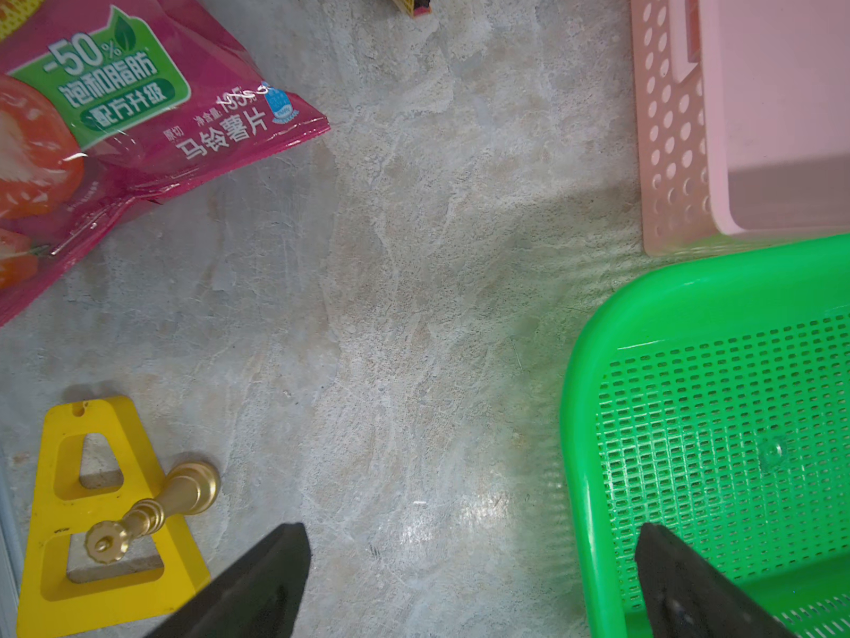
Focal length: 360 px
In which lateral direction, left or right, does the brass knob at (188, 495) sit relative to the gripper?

left

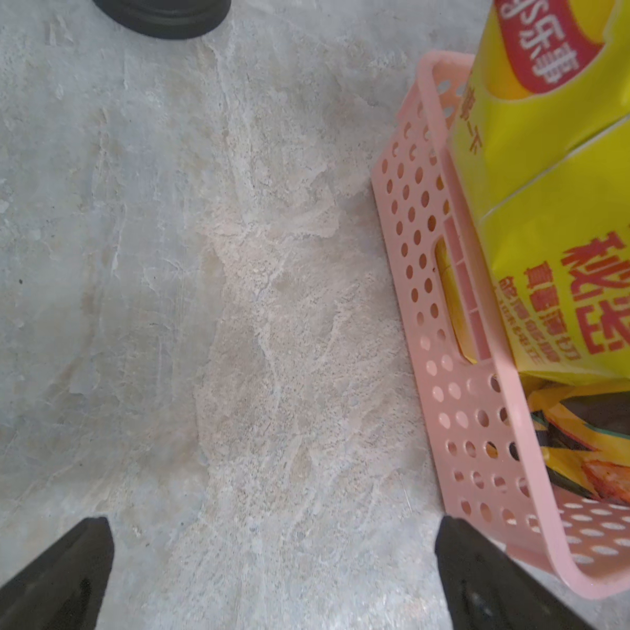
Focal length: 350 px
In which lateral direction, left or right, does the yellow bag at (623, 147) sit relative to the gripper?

right

